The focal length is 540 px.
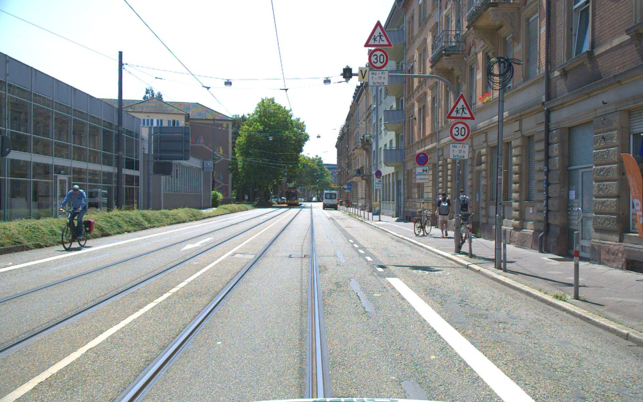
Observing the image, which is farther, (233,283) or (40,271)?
(40,271)

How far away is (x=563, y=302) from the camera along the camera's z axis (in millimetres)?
8316

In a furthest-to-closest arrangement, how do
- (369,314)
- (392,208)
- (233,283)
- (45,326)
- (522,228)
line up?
(392,208) → (522,228) → (233,283) → (369,314) → (45,326)

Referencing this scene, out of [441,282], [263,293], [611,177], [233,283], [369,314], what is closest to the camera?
[369,314]

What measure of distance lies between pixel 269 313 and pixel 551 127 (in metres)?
11.4

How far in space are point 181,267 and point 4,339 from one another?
575cm

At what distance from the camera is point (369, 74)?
15658 mm

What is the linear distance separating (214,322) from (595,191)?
10.0 meters

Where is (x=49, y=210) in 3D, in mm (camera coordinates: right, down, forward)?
(-14887, 642, 29043)

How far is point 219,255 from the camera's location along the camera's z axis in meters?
14.3

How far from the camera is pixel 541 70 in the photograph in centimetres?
1604

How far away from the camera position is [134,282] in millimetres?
9862

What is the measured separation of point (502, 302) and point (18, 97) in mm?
26001

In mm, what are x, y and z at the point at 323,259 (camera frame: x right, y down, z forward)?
(-96, 1516, 13894)

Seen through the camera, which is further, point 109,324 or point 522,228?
point 522,228

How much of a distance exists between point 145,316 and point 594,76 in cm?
1147

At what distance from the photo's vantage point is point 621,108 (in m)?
11.9

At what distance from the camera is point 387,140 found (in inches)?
1909

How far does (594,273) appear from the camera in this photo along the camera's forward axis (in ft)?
37.0

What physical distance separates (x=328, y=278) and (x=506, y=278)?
3587 mm

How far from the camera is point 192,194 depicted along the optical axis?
60.6 metres

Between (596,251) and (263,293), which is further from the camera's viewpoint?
(596,251)

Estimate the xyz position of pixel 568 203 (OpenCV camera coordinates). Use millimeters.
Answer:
(6585, 138, 14715)
